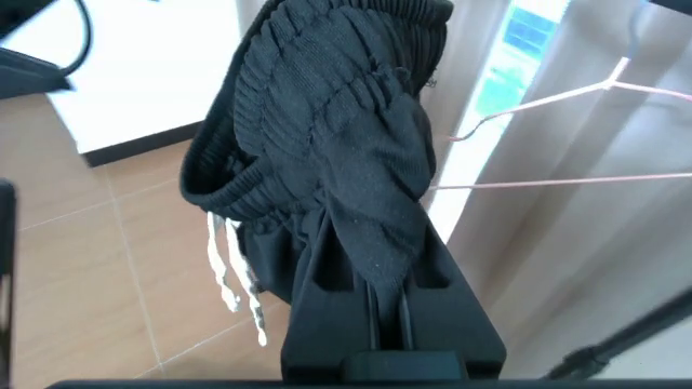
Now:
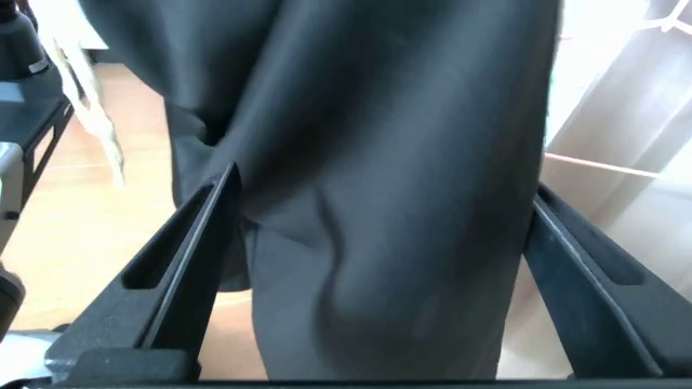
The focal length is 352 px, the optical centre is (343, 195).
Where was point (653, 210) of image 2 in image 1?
[597, 188]
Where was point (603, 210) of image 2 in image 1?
[553, 185]
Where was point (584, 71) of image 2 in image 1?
[519, 69]
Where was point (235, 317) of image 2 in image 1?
[227, 347]
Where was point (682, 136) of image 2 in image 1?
[612, 125]
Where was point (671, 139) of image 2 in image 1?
[603, 127]
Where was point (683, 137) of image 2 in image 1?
[613, 126]
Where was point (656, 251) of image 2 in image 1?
[603, 218]
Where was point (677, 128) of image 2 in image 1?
[605, 115]
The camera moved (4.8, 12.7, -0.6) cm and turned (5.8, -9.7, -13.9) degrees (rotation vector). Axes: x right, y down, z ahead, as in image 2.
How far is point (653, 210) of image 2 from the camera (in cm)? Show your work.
In image 1: (597, 188)
Lens distortion: small
Corrected for the turn = (597, 188) rotated by (-5.8, 9.7, 13.9) degrees = (693, 305)
Disparity in y = 305 - 210 = 95 px
Pixels from centre = 305 - 195 = 110 px
Depth = (focal length × move down - pixels from centre × move ahead) / disparity = (352 × 12.7 - 110 × (-0.6)) / 95 = (4470.4 - (-66)) / 95 = 4536.4 / 95 = 47.8 cm
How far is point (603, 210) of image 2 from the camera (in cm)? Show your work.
In image 1: (553, 185)
Lens distortion: small
Corrected for the turn = (553, 185) rotated by (-5.8, 9.7, 13.9) degrees = (637, 287)
Disparity in y = 287 - 210 = 77 px
Pixels from centre = 287 - 195 = 92 px
Depth = (focal length × move down - pixels from centre × move ahead) / disparity = (352 × 12.7 - 92 × (-0.6)) / 77 = (4470.4 - (-55.2)) / 77 = 4525.6 / 77 = 58.8 cm
